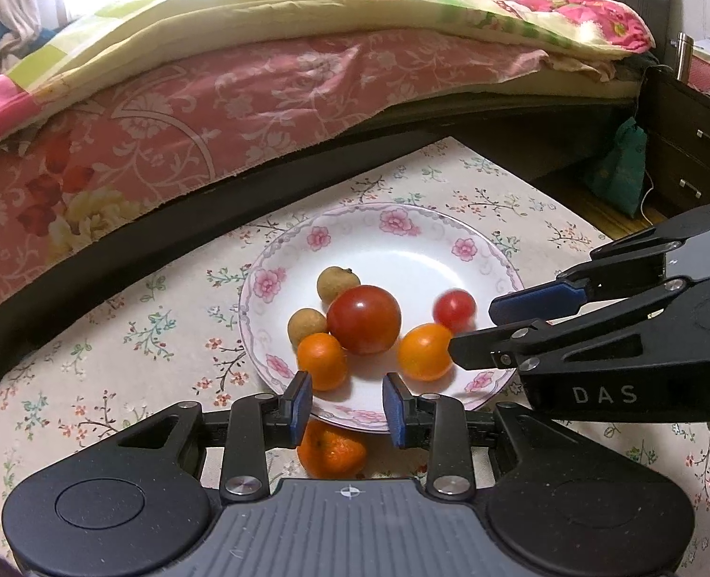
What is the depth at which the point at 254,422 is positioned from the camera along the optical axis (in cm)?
9.2

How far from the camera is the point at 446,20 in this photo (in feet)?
1.07

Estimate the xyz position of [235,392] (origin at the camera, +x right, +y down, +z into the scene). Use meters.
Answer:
(-0.076, 0.065, 0.207)

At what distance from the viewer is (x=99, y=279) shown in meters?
0.25

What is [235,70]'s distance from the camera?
249 millimetres

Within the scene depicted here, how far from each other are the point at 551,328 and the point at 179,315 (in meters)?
0.25

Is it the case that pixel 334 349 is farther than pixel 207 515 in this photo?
Yes

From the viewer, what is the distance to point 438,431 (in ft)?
0.29

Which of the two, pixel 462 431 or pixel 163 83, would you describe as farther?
pixel 163 83

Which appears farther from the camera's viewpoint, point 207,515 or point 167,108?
point 167,108

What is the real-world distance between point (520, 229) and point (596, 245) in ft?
0.28

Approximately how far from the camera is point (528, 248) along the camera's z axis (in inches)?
11.31

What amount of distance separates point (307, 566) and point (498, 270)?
0.23m

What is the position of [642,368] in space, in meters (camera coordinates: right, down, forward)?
(0.068, 0.018, 0.061)

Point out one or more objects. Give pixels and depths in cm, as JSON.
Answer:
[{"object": "cream floral cloth", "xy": [115, 339], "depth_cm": 23.1}, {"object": "small orange mandarin", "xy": [322, 360], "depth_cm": 18.1}, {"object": "large red tomato", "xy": [363, 319], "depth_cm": 19.4}, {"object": "pink floral cover", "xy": [209, 107], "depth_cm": 24.9}, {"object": "small red cherry tomato", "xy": [455, 309], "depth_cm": 20.7}]

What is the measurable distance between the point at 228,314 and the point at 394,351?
0.12 m

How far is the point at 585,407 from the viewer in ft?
0.26

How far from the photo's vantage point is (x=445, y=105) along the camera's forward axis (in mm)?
389
